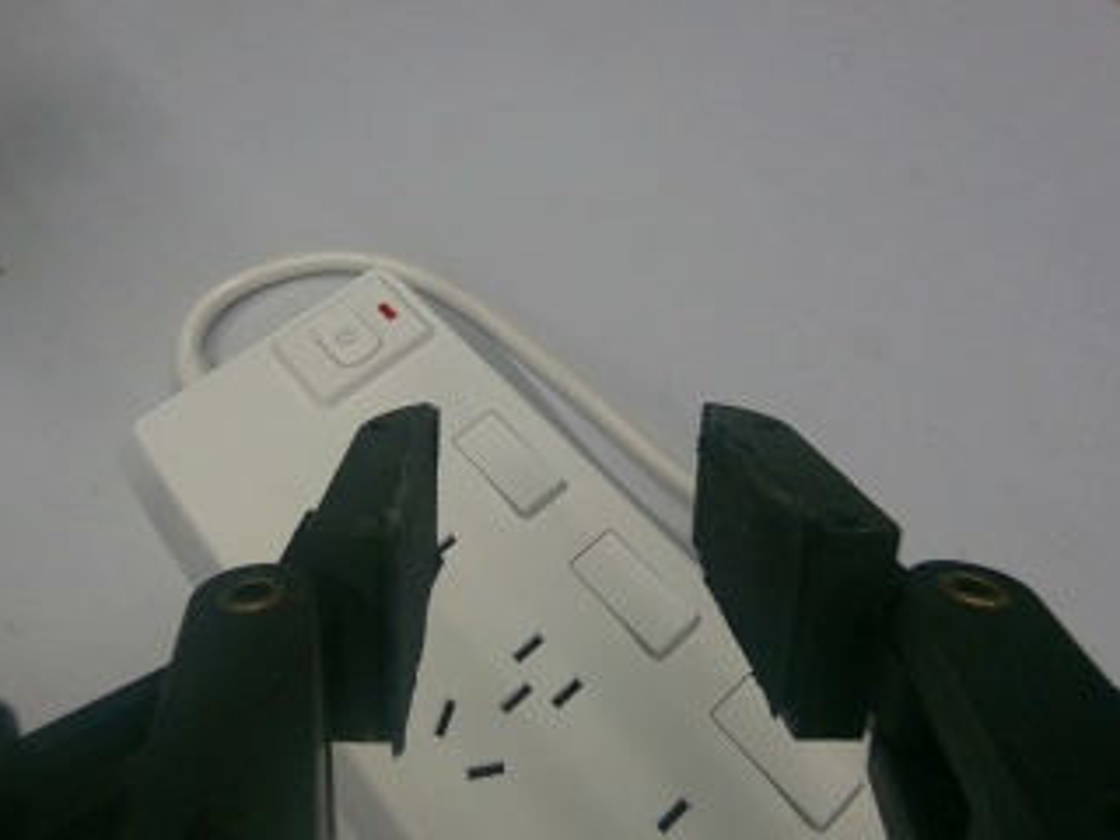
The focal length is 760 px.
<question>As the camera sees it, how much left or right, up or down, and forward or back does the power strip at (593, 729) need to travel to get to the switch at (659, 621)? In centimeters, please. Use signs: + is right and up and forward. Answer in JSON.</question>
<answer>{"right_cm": 1.6, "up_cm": 2.0, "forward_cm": 1.0}</answer>
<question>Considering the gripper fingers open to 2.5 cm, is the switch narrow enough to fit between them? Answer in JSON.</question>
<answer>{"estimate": true}</answer>
